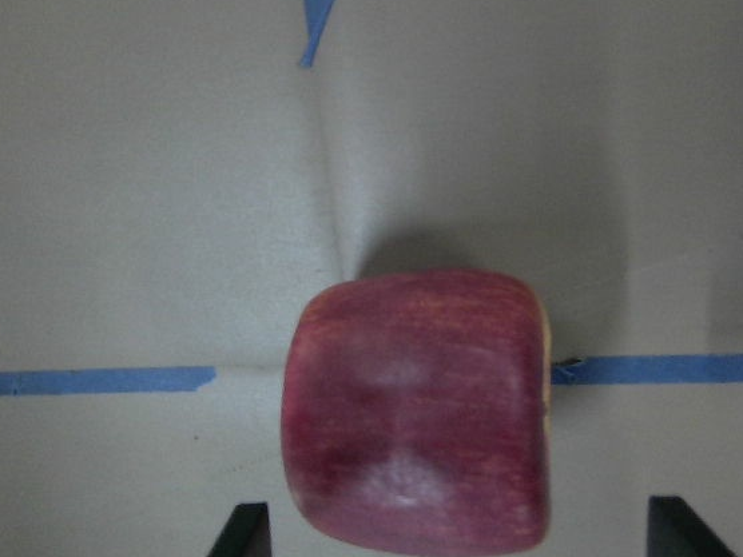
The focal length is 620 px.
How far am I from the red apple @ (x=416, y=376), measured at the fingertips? It's 44 mm.
